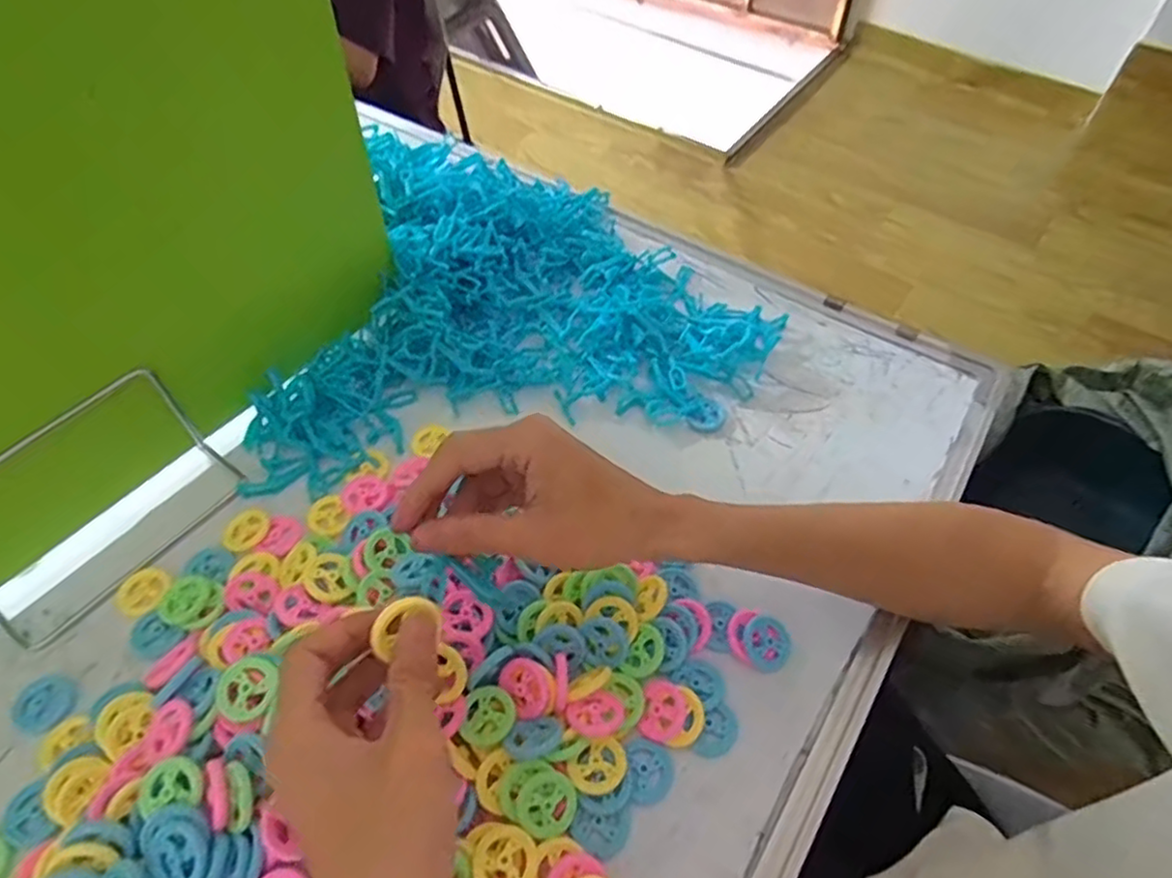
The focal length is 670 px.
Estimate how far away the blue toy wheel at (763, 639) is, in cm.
38.2
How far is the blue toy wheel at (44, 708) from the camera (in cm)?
36.1
